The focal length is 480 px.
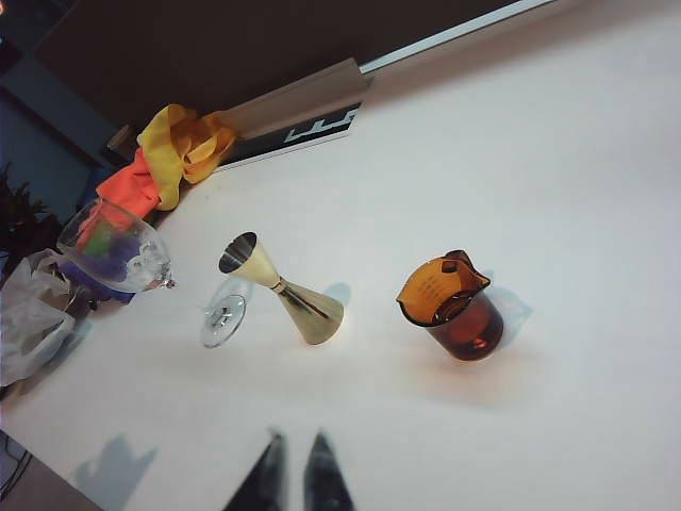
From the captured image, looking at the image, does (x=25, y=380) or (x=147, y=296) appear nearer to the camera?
(x=147, y=296)

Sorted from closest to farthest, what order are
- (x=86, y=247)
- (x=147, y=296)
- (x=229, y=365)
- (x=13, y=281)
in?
(x=86, y=247)
(x=229, y=365)
(x=147, y=296)
(x=13, y=281)

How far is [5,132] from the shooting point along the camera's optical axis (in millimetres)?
3002

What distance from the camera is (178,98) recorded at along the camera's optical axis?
39.68 inches

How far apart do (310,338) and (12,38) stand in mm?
3701

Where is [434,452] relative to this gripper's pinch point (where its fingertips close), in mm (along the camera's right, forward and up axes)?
(70, 244, -102)

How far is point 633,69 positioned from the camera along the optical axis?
44.8cm

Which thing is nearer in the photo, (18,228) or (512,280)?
(512,280)

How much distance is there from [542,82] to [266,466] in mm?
532

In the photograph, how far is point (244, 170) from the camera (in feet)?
2.839

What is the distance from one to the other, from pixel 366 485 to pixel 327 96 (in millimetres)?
620

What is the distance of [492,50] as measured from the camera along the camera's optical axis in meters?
0.612

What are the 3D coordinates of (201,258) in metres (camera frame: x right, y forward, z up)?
(-0.225, 0.752, -0.007)

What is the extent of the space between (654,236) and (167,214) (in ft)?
2.771

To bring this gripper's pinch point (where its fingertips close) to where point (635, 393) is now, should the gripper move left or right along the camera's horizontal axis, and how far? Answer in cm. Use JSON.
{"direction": "right", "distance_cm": 18.0}

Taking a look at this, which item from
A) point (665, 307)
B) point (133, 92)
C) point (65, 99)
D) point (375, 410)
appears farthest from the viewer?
point (65, 99)

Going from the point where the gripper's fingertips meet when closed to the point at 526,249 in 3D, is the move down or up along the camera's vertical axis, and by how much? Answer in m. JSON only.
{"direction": "up", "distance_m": 0.041}

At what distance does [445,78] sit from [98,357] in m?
0.660

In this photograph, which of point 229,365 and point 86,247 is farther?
point 229,365

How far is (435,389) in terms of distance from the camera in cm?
36.9

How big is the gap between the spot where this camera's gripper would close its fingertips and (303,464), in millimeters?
335

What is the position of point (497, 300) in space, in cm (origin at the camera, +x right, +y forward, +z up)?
(11.9, 38.4, -3.7)

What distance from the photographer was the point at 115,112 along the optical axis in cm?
113.9

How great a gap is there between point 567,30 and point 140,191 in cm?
78.7

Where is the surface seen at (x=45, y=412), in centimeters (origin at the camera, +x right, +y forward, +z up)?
(-46.8, 75.3, -24.6)

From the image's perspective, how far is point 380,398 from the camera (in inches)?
15.51

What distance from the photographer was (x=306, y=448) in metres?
0.409
